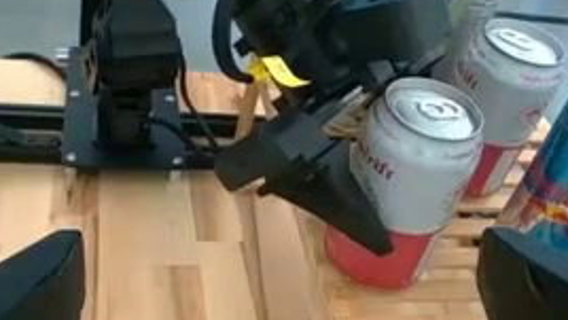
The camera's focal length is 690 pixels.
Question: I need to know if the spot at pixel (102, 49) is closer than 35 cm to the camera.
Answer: No

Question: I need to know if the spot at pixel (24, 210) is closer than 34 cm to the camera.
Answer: No

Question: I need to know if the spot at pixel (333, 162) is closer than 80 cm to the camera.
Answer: Yes

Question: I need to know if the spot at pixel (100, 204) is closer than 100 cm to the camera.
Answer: Yes

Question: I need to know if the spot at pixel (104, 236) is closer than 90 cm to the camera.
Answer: Yes

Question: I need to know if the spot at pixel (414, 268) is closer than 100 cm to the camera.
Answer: Yes

